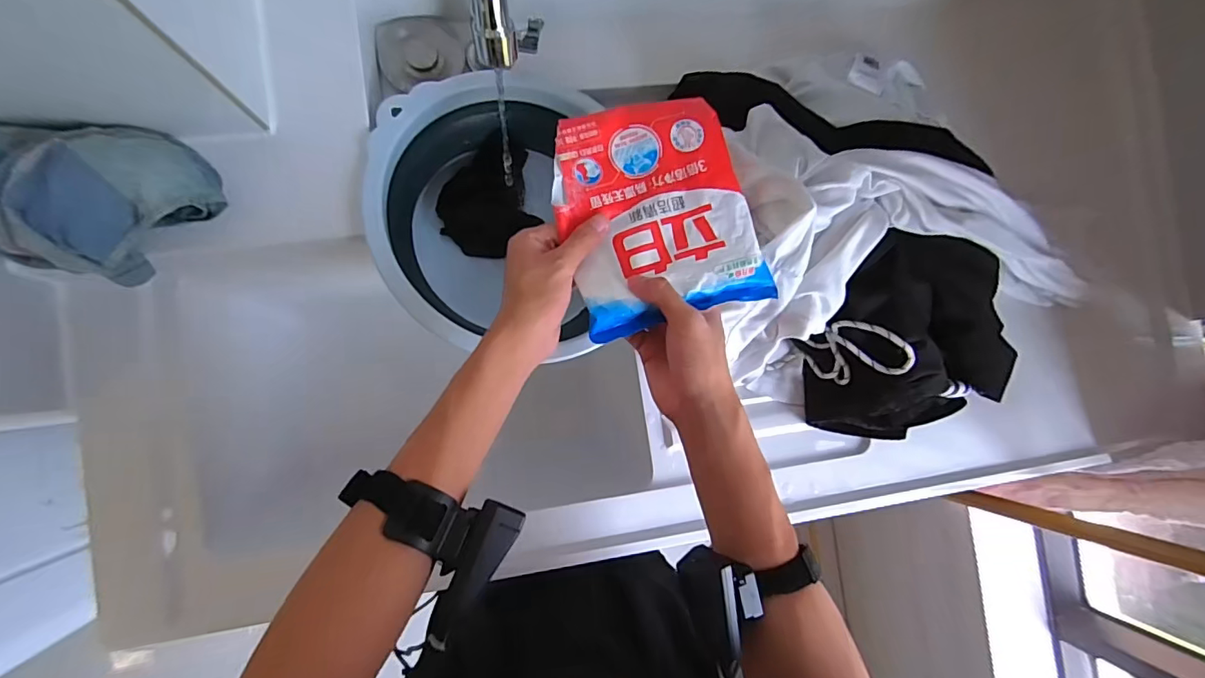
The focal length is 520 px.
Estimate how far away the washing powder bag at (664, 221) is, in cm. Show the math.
Edges: (602, 110), (660, 324)
True span ~ 18.1 cm
Span in the image = sqrt((660 - 602)**2 + (324 - 110)**2) = 222 px
Distance from the camera = focal length * true span / span in the image = 520 * 18.1 / 222 = 42.4 cm
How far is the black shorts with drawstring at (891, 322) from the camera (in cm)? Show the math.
Edges: (793, 345), (1012, 346)
True span ~ 22.4 cm
Span in the image = sqrt((1012 - 793)**2 + (346 - 345)**2) = 219 px
Distance from the camera = focal length * true span / span in the image = 520 * 22.4 / 219 = 53.2 cm
